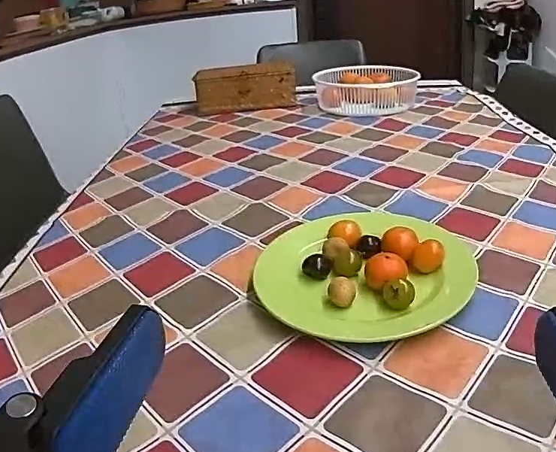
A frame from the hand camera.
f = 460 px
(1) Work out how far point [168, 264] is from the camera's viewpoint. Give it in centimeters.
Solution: 52.5 centimeters
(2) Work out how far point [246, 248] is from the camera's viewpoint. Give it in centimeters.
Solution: 53.9 centimeters
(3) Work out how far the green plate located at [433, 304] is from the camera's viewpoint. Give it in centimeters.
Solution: 39.0 centimeters
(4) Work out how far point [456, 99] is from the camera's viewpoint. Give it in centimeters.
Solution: 107.0 centimeters
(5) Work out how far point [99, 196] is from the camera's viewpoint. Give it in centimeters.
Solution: 72.5 centimeters
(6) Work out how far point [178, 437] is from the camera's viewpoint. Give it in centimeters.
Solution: 31.0 centimeters
